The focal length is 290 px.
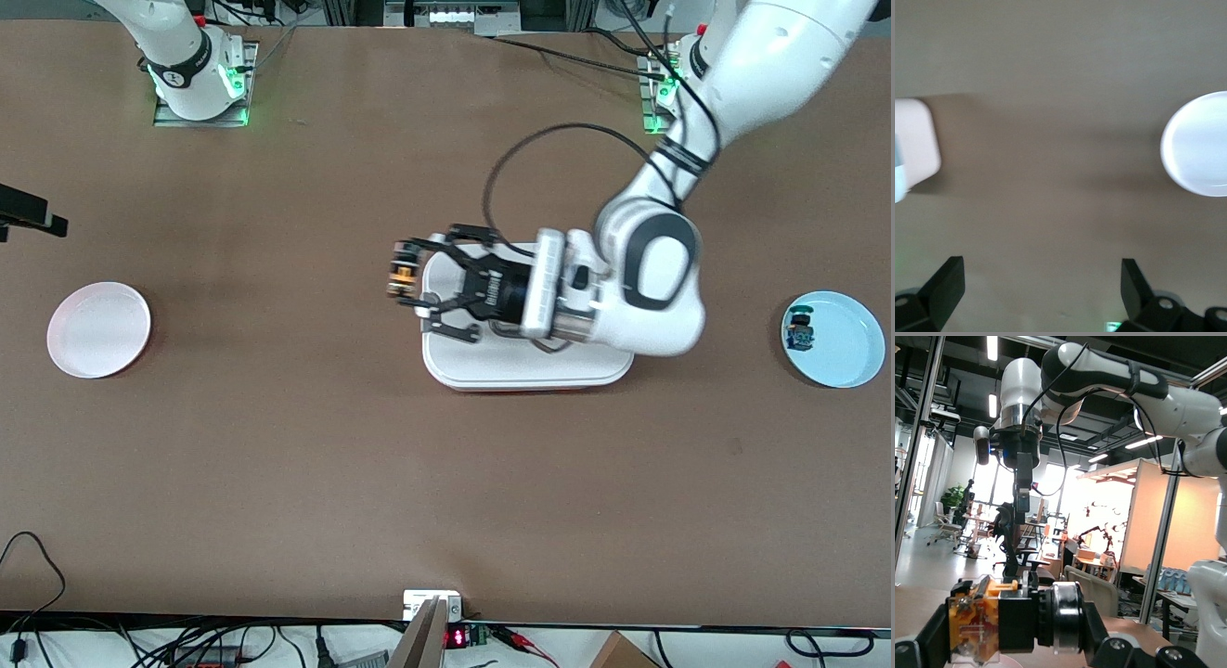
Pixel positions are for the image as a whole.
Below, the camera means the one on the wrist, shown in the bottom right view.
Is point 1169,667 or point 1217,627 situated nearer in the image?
point 1169,667

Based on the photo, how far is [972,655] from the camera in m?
0.133

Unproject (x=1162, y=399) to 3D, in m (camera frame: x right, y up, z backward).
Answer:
(0.216, 0.219, -0.636)

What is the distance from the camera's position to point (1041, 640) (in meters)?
0.140

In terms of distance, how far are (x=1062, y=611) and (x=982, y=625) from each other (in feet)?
0.128

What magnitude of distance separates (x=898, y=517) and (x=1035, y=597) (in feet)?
3.890

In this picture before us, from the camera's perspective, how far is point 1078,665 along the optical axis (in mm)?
874

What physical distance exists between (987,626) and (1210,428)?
72.8cm

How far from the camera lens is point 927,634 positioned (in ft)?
0.389

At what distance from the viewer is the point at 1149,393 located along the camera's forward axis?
0.614 meters

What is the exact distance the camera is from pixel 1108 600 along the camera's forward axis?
5.616 ft

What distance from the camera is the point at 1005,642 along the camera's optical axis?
13.5cm

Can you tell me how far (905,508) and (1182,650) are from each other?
1.246 m

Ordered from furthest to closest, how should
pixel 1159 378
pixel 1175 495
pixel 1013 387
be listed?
pixel 1175 495, pixel 1159 378, pixel 1013 387

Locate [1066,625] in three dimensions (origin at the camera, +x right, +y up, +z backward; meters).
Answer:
(0.002, -0.059, -0.137)

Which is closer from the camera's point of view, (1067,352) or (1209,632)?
(1067,352)

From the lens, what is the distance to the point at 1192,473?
2.562ft

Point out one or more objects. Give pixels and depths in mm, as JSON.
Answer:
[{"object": "switch", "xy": [990, 619], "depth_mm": 134}]
